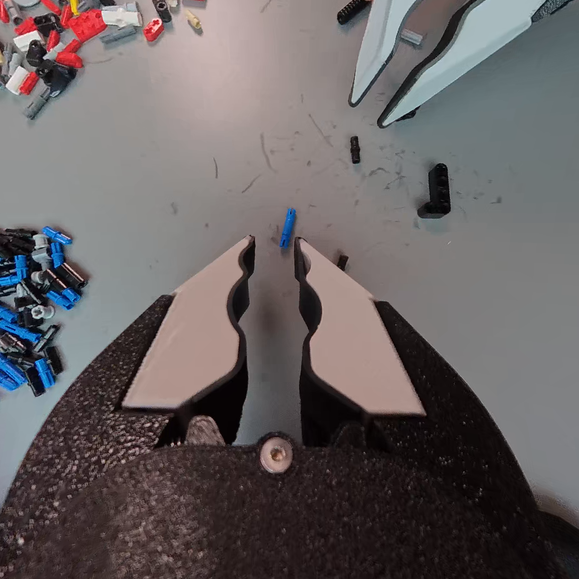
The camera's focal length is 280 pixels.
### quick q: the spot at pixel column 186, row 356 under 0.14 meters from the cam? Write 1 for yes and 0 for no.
1

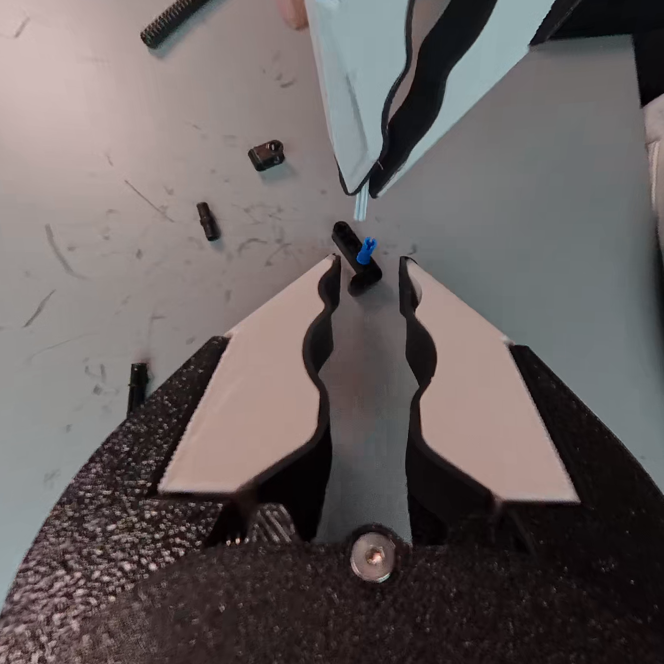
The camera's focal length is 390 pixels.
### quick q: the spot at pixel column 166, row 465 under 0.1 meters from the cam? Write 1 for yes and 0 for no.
1

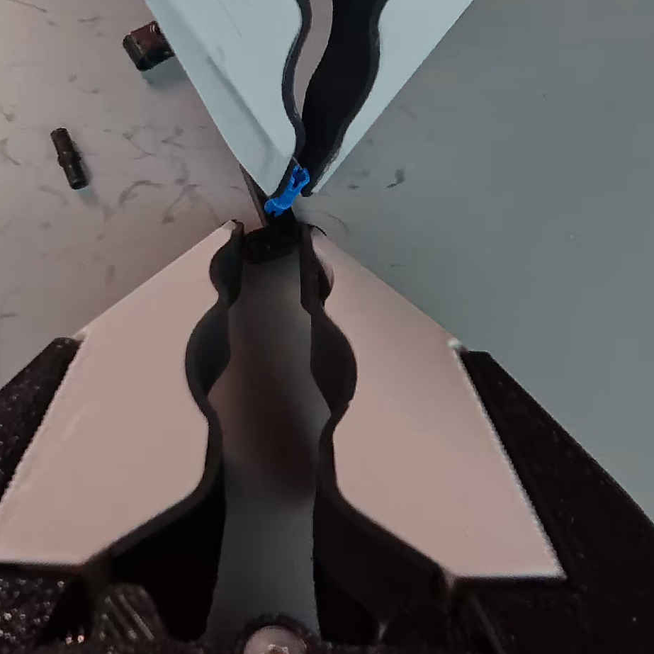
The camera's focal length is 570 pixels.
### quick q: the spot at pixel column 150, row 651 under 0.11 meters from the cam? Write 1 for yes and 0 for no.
1

